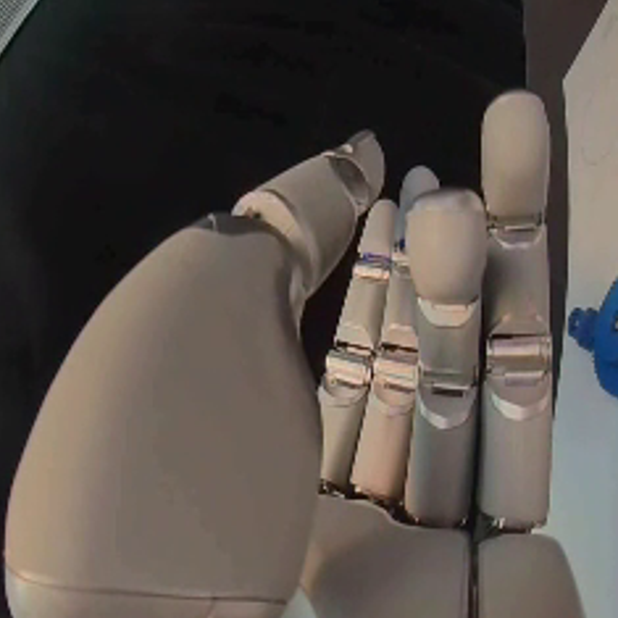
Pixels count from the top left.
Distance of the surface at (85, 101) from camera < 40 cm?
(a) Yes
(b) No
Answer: (b)
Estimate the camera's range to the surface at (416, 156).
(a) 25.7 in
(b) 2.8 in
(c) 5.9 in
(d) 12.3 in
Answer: (a)
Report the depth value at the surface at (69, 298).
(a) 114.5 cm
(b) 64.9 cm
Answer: (b)
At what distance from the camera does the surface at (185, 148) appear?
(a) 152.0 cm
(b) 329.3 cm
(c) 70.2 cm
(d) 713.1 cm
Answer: (c)
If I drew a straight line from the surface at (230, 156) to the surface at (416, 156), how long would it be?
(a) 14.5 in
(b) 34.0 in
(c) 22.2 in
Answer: (a)
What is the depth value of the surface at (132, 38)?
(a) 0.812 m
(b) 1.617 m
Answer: (a)
